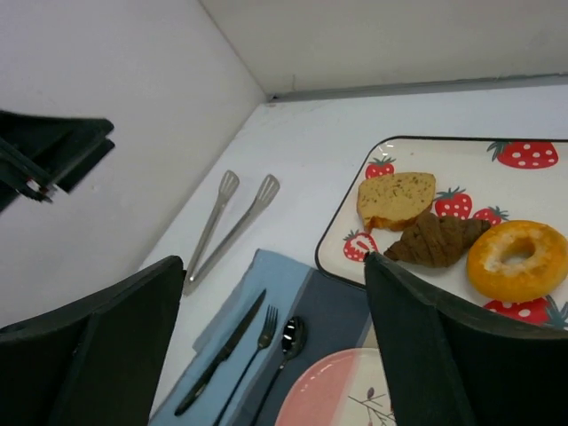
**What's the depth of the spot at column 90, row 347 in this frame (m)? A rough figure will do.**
Depth: 0.08 m.

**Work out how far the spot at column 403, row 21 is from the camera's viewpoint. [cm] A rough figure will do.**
Looks like 58 cm.

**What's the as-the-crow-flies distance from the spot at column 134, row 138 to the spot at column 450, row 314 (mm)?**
~766 mm

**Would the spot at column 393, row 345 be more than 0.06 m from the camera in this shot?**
Yes

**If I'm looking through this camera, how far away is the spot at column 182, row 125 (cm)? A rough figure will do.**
Approximately 80 cm.

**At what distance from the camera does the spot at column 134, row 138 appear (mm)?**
Estimated at 733 mm.

